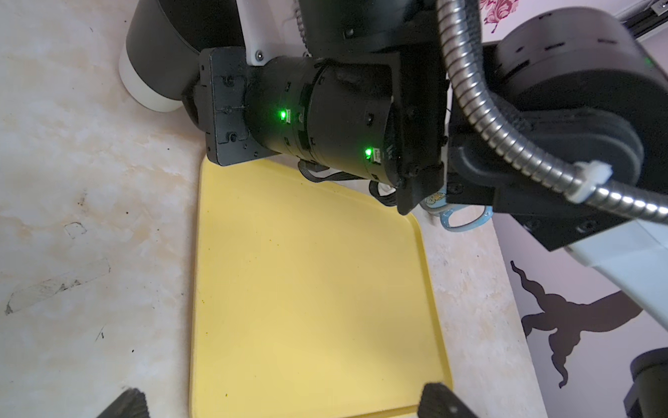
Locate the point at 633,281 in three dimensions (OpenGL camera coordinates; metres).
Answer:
(0.130, -0.031, -0.171)

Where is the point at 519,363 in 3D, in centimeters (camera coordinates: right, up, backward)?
(34.2, -27.3, -68.8)

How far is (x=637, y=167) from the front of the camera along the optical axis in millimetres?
124

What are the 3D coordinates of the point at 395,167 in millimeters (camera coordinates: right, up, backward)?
(27, 18, -162)

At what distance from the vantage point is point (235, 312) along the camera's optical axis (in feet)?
1.007

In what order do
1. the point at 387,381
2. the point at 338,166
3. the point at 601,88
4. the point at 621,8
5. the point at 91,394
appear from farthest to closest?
the point at 621,8
the point at 387,381
the point at 91,394
the point at 338,166
the point at 601,88

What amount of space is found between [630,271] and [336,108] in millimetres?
145

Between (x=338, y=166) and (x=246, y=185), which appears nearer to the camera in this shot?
(x=338, y=166)

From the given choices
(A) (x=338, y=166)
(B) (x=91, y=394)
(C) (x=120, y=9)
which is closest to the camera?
(A) (x=338, y=166)

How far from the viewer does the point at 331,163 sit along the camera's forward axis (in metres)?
0.181

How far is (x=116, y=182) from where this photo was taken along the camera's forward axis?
27.1cm

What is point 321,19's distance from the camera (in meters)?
0.140

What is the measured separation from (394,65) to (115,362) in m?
0.261

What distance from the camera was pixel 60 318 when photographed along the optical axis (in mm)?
211

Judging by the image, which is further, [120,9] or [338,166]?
[120,9]

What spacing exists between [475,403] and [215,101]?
1.831 feet

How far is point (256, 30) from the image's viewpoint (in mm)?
203

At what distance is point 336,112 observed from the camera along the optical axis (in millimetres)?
165

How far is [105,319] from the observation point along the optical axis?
0.757 ft

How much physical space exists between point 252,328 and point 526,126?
271mm

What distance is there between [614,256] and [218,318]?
0.882ft

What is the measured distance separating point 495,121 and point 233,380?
0.893 ft

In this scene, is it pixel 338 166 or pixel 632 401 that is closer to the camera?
pixel 338 166
